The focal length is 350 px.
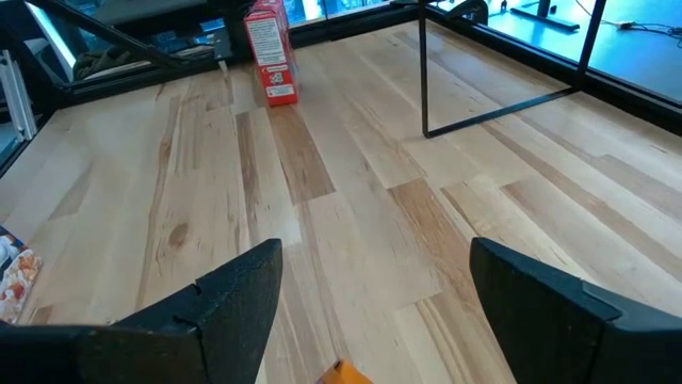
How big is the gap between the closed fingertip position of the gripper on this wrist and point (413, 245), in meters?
0.173

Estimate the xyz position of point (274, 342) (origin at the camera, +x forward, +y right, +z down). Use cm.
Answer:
(23.1, -4.9, 10.1)

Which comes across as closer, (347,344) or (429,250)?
(347,344)

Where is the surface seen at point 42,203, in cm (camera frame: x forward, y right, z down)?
(39.9, -35.7, 1.3)

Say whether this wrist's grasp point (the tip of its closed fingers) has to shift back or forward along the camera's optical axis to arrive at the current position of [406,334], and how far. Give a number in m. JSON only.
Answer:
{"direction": "forward", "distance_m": 0.113}

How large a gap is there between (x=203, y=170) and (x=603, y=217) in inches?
15.57

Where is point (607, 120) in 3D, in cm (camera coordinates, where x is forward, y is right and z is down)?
(36.2, 27.4, -7.6)

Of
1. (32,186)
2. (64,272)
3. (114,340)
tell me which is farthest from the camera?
(32,186)

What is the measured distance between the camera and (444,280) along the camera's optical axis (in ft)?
0.814

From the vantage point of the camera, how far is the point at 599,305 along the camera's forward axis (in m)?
0.063

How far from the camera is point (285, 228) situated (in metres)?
0.311

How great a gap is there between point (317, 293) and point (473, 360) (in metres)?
0.113

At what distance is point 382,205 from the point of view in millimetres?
316

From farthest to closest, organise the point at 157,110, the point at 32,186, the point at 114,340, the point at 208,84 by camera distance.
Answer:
the point at 208,84 → the point at 157,110 → the point at 32,186 → the point at 114,340

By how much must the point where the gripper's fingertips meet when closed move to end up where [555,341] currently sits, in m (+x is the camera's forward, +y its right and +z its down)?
(-0.041, 0.031, 0.011)

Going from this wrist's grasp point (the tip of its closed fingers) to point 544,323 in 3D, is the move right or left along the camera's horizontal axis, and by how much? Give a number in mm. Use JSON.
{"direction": "right", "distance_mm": 30}

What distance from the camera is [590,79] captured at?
39.8 centimetres

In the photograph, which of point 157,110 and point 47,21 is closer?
point 157,110

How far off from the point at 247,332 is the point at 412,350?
163mm

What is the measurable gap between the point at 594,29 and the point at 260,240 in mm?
411

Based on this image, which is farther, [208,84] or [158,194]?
[208,84]

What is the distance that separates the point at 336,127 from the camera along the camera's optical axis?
1.417 ft

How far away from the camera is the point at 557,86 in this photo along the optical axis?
42.7 centimetres

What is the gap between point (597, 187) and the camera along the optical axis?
11.54 inches

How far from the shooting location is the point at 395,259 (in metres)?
0.268

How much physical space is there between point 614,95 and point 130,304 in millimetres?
515

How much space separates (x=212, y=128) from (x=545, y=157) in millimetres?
409
